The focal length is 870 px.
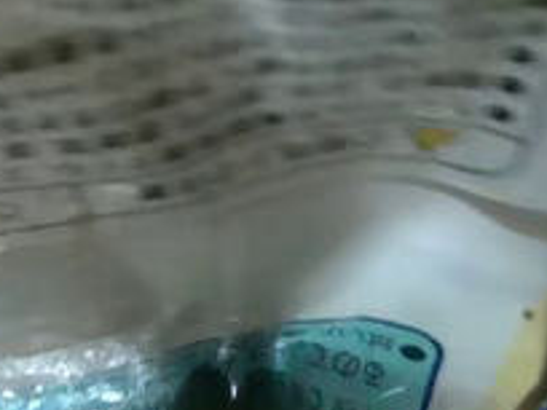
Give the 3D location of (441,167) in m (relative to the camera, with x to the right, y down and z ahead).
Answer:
(0.016, -0.004, 0.087)

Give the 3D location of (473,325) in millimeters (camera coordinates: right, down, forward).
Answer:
(21, 13, 97)

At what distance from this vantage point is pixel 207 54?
3.24 inches

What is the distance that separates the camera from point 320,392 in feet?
0.34

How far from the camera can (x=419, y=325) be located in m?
0.10

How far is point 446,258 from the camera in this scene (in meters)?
0.09

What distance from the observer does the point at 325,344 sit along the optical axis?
102 mm

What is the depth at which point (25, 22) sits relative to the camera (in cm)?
8.5

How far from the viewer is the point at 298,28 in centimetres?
7.9

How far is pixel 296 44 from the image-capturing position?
8.0 centimetres

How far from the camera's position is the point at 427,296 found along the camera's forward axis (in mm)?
97

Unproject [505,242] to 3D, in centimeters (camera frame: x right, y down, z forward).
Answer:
(2.3, 0.4, 9.0)
